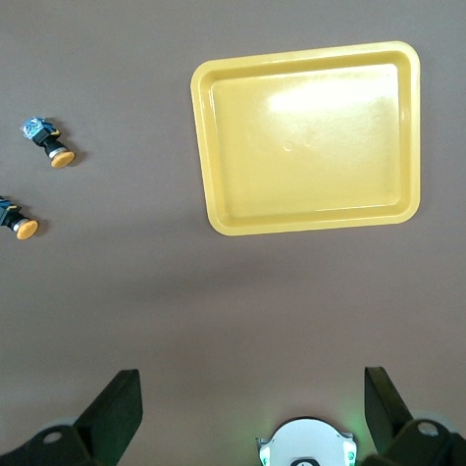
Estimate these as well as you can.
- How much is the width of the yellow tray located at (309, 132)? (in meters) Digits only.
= 0.336
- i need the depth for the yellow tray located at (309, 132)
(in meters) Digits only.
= 0.594
